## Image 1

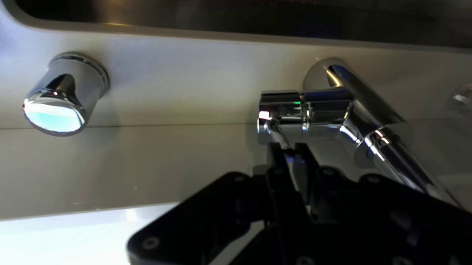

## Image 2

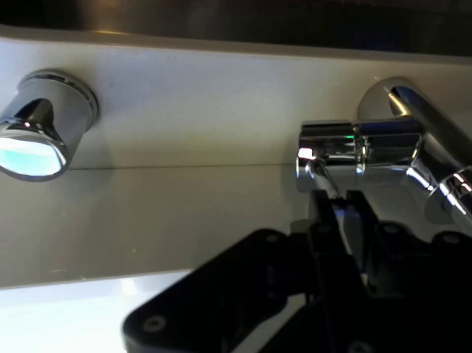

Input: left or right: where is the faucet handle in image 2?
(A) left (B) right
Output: A
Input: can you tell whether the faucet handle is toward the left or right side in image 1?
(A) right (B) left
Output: B
